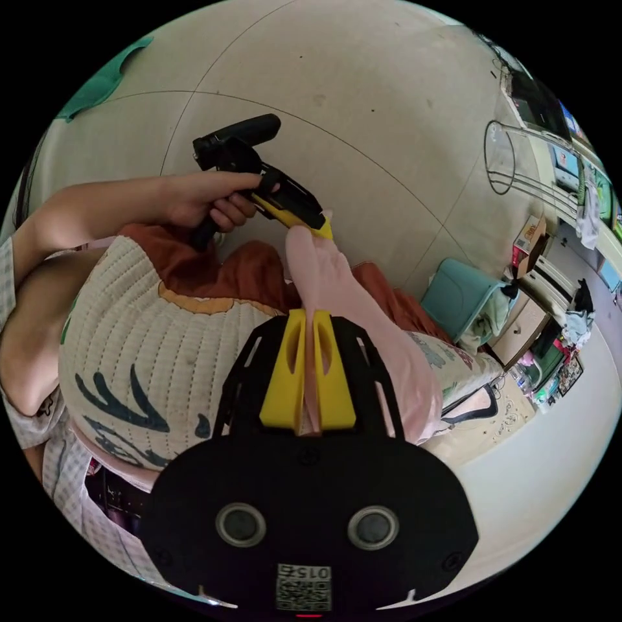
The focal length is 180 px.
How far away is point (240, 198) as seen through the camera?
18.2 centimetres

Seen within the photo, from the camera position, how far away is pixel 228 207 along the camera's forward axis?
183mm

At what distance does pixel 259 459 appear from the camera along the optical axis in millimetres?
42

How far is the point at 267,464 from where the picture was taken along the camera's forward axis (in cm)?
4.1
